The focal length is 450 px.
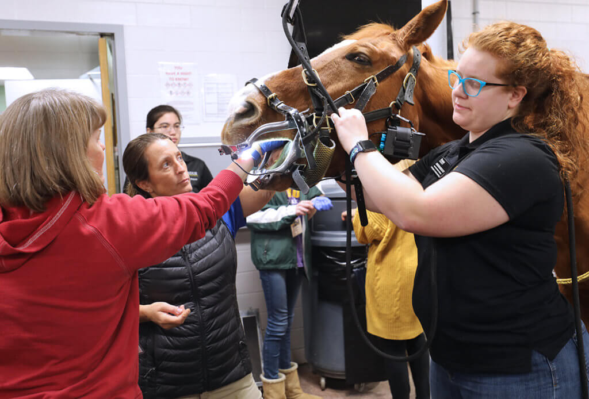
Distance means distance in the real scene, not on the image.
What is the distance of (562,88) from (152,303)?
1.32 metres

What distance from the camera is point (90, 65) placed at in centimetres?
346

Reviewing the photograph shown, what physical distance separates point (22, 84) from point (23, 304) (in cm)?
293

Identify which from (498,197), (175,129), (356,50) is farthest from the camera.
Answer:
(175,129)

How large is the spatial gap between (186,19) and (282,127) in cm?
258

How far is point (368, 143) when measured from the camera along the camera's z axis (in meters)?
1.00

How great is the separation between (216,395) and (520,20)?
164 inches

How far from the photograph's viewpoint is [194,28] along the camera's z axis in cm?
339

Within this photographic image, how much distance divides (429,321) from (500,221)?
31 centimetres

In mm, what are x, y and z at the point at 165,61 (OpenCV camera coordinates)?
(-953, -1021, 3328)

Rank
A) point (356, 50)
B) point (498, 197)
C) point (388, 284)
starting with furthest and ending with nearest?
point (388, 284)
point (356, 50)
point (498, 197)

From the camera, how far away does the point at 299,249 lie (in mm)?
3109

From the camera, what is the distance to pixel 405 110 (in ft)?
4.37

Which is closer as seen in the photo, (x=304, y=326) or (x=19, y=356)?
(x=19, y=356)

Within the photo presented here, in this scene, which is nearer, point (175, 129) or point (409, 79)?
point (409, 79)

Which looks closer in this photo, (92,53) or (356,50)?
(356,50)

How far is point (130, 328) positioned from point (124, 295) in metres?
0.09

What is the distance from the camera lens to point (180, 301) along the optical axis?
154 centimetres

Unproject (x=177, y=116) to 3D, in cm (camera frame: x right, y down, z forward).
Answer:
(-79, -56, 305)

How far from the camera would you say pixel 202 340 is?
153 cm

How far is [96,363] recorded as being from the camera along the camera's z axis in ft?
3.35

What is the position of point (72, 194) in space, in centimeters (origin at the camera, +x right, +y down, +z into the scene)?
(-48, -1, 98)

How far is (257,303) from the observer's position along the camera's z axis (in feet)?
11.7
